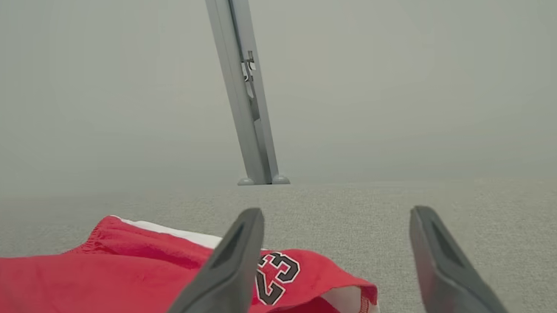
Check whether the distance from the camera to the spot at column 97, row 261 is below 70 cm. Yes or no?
Yes
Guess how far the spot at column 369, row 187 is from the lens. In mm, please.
443 mm
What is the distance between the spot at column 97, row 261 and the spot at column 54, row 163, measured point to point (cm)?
75 cm
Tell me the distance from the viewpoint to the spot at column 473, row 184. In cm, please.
42 cm
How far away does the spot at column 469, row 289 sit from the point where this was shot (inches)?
3 in
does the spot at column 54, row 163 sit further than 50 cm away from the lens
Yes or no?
Yes
